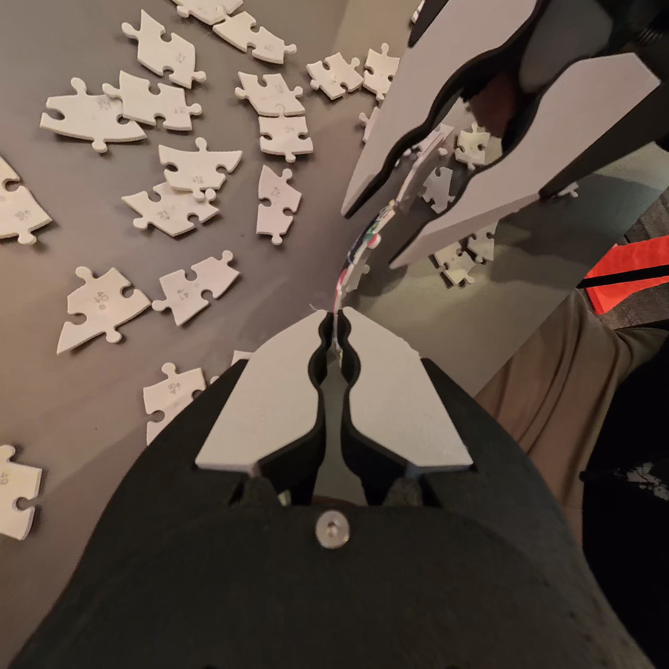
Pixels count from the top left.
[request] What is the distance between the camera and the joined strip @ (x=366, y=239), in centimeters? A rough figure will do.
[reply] Looks like 12 cm.
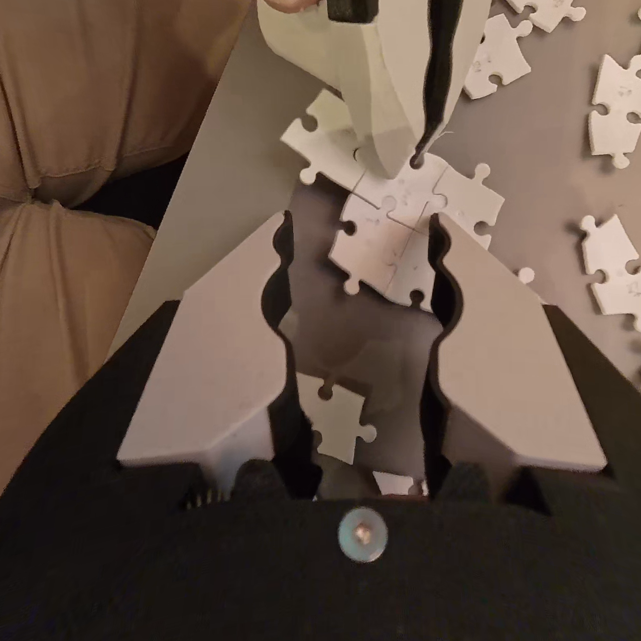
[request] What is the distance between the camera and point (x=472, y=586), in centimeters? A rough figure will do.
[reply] Looks like 5 cm.
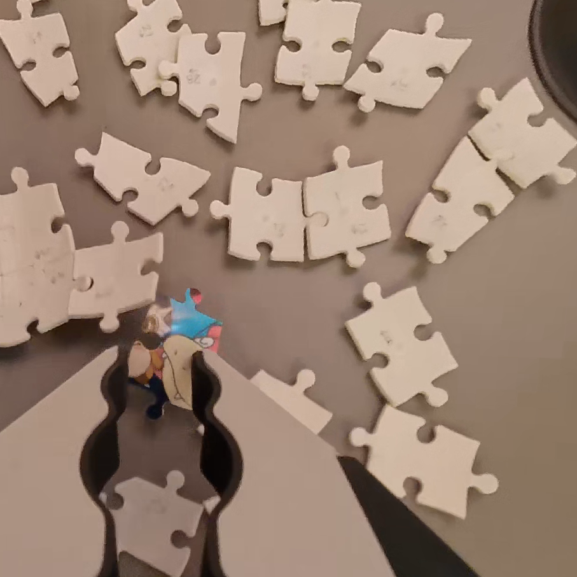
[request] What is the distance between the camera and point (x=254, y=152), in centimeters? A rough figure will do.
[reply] Looks like 19 cm.
